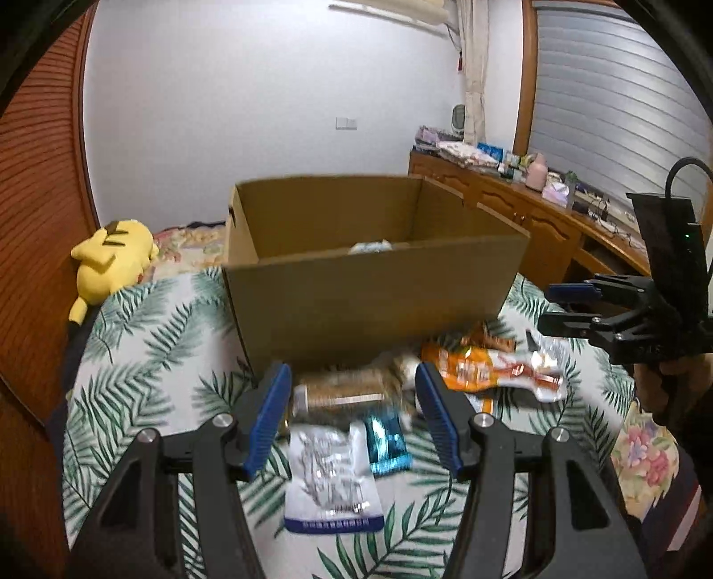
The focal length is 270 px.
Input: What's the depth of point (557,134) in this frame? (Unit: centimetres) Format: JSON
Output: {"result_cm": 122}
Input: How far do you reckon point (296,297) is from point (557,134)? (Unit: centimetres) Format: JSON
Output: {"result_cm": 206}
Input: quick q: point (383,223) farther from cam than point (296,297)? Format: JSON
Output: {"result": true}
Input: distance camera point (505,155)
(Unit: centimetres) Format: JSON
Output: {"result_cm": 158}
Input: Work out how far point (288,76) is from the camera's viewpoint. (Unit: centimetres) Format: JSON
Output: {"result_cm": 137}
Input: How far does the camera sit from point (337,75)? (Unit: centimetres) Format: JSON
Output: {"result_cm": 148}
